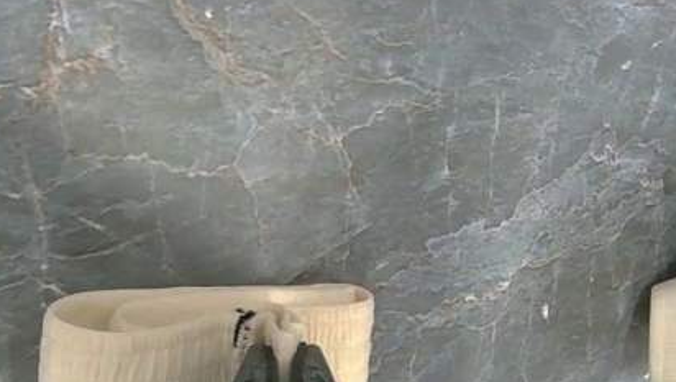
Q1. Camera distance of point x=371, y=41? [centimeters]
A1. about 15.7 cm

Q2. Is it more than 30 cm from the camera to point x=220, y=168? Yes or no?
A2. no

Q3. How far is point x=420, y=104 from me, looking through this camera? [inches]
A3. about 6.7 in

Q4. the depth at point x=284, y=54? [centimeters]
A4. about 14.6 cm

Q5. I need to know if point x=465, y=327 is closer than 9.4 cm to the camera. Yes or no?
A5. no

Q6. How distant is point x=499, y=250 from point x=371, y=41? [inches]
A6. about 3.0 in

